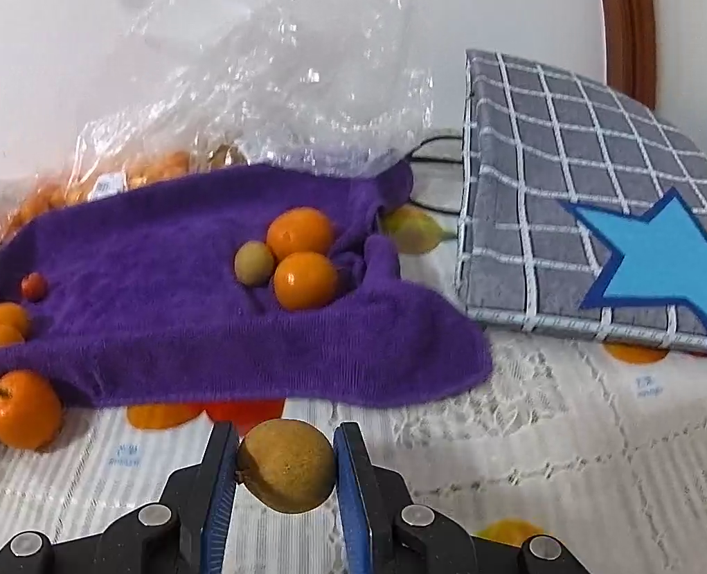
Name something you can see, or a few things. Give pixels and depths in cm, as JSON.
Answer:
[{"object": "brownish-green round fruit", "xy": [287, 466], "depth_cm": 9.6}, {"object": "greenish fruit", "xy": [254, 264], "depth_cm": 24.2}, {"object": "purple towel", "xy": [174, 298], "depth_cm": 25.0}, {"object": "blue star", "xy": [621, 221], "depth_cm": 24.1}]

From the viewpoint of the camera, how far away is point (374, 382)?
17.3 centimetres

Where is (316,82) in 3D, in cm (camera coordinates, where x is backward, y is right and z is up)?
(-34.4, -2.7, 18.0)

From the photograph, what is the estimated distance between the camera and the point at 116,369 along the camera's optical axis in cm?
17.7

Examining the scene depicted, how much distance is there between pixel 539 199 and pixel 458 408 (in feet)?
0.556

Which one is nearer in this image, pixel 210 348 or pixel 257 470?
pixel 257 470

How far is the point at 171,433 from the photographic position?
0.573 feet

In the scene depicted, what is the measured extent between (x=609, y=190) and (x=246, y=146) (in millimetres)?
306

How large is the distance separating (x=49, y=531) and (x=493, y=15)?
619 millimetres

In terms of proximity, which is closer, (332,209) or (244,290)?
(244,290)

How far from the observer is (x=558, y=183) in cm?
27.8

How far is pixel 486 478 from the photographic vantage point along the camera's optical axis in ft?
0.476

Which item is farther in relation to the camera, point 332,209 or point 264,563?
point 332,209

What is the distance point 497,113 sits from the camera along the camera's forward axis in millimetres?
310

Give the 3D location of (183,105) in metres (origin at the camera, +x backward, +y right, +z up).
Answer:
(-0.412, -0.178, 0.204)

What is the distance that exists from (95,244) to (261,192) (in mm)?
160

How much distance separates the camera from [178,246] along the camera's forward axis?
0.305 metres

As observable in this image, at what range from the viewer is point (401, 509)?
0.080 meters
